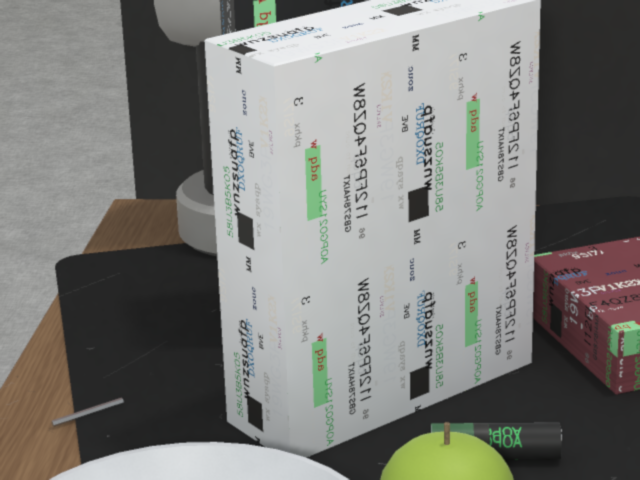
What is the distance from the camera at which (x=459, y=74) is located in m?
0.816

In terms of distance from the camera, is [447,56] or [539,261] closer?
[447,56]

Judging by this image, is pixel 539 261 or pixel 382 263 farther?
pixel 539 261

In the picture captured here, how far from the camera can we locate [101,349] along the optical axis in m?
0.951

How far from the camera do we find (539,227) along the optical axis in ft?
3.599

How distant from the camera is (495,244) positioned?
2.855 feet

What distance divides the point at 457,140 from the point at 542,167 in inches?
16.70

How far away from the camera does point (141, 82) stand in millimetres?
1250

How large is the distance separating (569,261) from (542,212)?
0.173 m

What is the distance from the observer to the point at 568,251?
96.5 centimetres

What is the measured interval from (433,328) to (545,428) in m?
0.083

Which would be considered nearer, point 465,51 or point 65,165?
point 465,51

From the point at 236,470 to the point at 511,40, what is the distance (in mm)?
259

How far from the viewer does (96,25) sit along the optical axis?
12.918 feet

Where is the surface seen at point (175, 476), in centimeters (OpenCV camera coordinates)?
(-6.8, 11.1, 76.6)

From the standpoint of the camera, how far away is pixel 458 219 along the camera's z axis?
84.7cm

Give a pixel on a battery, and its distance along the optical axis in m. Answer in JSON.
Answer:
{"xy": [514, 438], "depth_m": 0.815}

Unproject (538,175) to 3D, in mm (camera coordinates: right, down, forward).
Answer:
(166, -49, 1244)
